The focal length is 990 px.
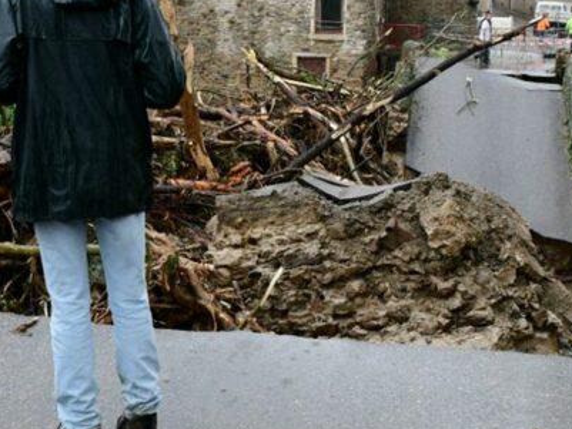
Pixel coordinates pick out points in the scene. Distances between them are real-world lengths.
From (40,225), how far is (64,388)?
57 cm

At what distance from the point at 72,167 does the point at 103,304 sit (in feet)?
7.85

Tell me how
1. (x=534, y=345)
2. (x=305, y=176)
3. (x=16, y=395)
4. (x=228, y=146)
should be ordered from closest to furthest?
(x=16, y=395), (x=534, y=345), (x=305, y=176), (x=228, y=146)

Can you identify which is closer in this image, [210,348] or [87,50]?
[87,50]

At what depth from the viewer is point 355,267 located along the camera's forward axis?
19.5 ft

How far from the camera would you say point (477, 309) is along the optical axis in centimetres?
565

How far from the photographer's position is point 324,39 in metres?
35.7

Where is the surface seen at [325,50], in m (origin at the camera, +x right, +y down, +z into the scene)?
(1.46, -5.98, 35.70)

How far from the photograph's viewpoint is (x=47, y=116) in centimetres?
332

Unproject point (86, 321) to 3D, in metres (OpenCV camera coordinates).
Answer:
(-0.70, 0.37, 3.50)

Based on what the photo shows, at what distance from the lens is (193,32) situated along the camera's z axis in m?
36.5

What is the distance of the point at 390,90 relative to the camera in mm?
11139

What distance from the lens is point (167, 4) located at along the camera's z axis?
26.3 ft

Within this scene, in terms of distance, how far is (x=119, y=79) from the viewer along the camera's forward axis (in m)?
3.38

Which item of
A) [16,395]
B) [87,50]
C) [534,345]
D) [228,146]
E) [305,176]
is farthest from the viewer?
[228,146]

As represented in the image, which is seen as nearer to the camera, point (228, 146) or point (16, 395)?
point (16, 395)

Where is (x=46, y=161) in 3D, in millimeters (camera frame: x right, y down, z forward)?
(-800, -178, 3326)

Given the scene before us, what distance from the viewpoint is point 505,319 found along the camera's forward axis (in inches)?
221

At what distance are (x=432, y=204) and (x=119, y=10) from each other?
3107 millimetres

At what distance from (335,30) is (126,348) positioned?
107 feet

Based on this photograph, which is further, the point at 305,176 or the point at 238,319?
the point at 305,176

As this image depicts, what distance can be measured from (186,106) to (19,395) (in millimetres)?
3888

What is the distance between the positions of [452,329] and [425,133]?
5.29 meters
